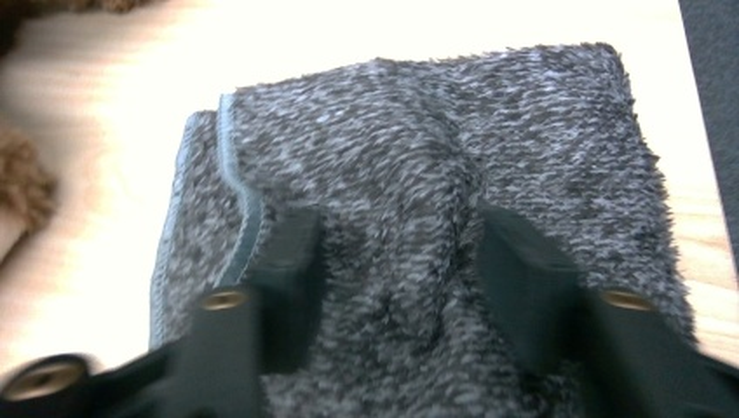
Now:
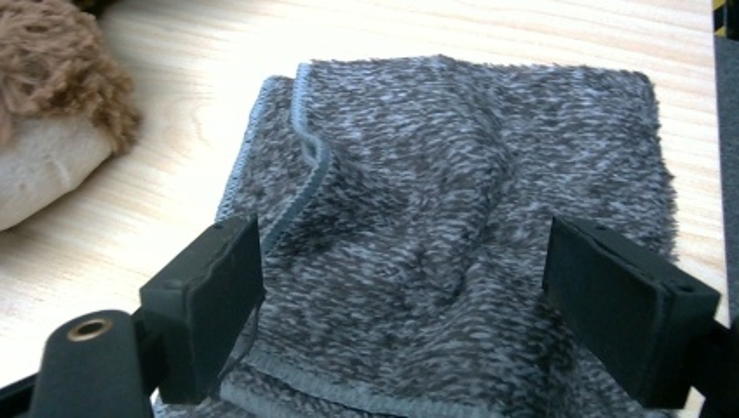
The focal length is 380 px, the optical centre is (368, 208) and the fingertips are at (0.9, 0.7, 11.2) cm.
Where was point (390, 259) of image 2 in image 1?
[353, 312]
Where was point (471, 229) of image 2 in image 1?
[439, 262]
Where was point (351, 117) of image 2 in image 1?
[287, 147]
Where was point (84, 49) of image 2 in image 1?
out of view
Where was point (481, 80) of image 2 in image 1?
[428, 80]
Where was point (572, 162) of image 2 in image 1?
[544, 159]
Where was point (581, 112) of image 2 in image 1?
[544, 99]
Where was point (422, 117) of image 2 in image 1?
[365, 136]
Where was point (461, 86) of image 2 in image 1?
[404, 92]
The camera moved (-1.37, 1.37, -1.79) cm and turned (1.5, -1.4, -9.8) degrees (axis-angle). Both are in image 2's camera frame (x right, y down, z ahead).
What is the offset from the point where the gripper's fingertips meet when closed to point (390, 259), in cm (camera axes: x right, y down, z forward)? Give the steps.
Same point in image 1: (353, 312)
Lens distortion: small
Without the rotation = (353, 312) rotated by (-1.5, 1.4, 9.8) degrees = (344, 319)
Parallax in y = 319 - 259 = 60 px
Pixels from centre = 319 - 208 = 111 px
Depth = (focal length × move down - pixels from centre × move ahead) / parallax = (380 × 1.37 - 111 × (-1.79)) / 60 = (520.6 - (-198.69)) / 60 = 719.29 / 60 = 12.0 cm
Right of the camera = (x - centre x) × depth / focal length = (390 - 368) × 12.0 / 380 = 0.7 cm
Down from the camera = (y - centre y) × depth / focal length = (259 - 208) × 12.0 / 380 = 1.6 cm
From the fingertips = (right, down, depth) - fingertips = (0.7, 1.6, 12.0) - (0.9, 0.7, 11.2) = (-0.2, 0.9, 0.8) cm
Between the fingers? maybe
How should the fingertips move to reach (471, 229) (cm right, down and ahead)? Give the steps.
Same point in image 1: (439, 262)
Lens distortion: small
Without the rotation = (439, 262) rotated by (-1.5, 1.4, 9.8) degrees = (438, 285)
Parallax in y = 285 - 229 = 56 px
Pixels from centre = 285 - 208 = 77 px
Depth = (focal length × move down - pixels from centre × move ahead) / parallax = (380 × 1.37 - 77 × (-1.79)) / 56 = (520.6 - (-137.83)) / 56 = 658.43 / 56 = 11.8 cm
Right of the camera = (x - centre x) × depth / focal length = (471 - 368) × 11.8 / 380 = 3.2 cm
Down from the camera = (y - centre y) × depth / focal length = (229 - 208) × 11.8 / 380 = 0.7 cm
From the fingertips = (right, down, depth) - fingertips = (3.2, 0.7, 11.8) - (0.9, 0.7, 11.2) = (2.3, 0.0, 0.6) cm
Between the fingers? maybe
